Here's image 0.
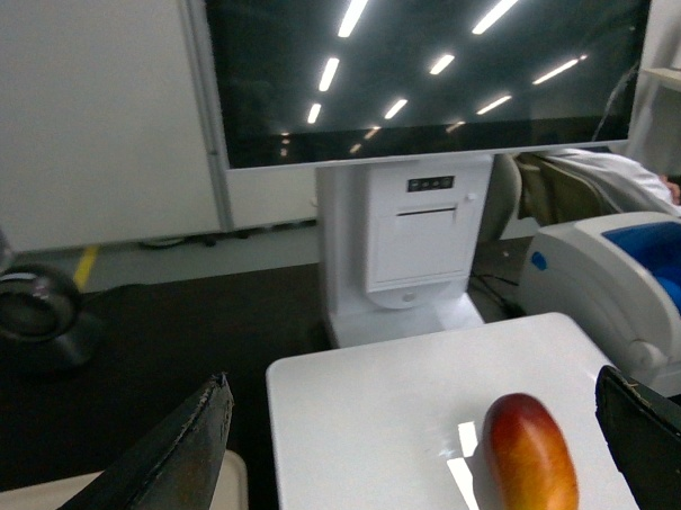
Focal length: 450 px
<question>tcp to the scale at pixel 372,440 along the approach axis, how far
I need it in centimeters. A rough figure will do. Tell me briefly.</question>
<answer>About 20cm, forward only.</answer>
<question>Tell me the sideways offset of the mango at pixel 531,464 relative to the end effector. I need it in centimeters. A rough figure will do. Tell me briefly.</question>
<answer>11cm right, roughly.</answer>
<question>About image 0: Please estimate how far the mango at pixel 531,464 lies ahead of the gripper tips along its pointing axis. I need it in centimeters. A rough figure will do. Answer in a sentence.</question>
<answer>I'd say 13cm.</answer>
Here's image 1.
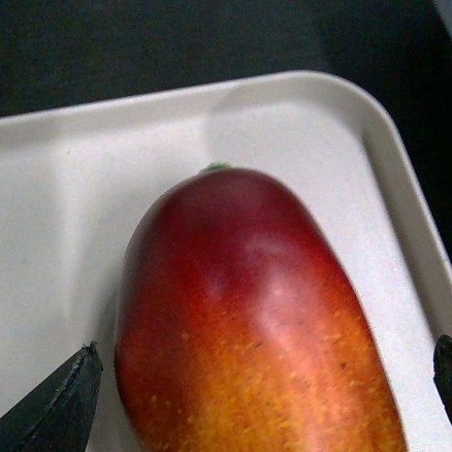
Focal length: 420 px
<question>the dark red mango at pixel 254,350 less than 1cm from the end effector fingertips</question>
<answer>no</answer>
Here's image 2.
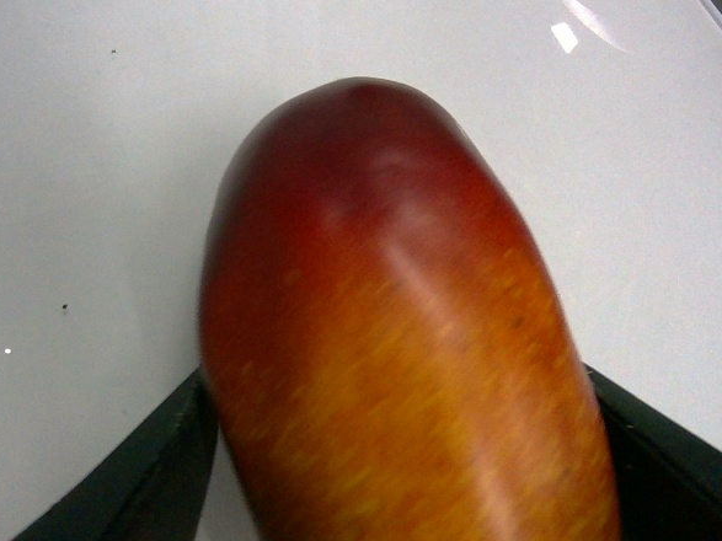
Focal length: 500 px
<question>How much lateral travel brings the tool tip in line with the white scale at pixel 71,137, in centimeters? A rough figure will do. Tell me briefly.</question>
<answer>Should be 7cm left.</answer>
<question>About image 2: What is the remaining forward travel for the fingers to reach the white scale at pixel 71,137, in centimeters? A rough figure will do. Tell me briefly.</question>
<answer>Roughly 4cm ahead of the tips.</answer>
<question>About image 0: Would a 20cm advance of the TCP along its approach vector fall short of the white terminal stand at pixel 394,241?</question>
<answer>yes</answer>
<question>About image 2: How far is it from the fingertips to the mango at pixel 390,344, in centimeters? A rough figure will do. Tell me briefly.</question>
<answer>approx 4cm</answer>
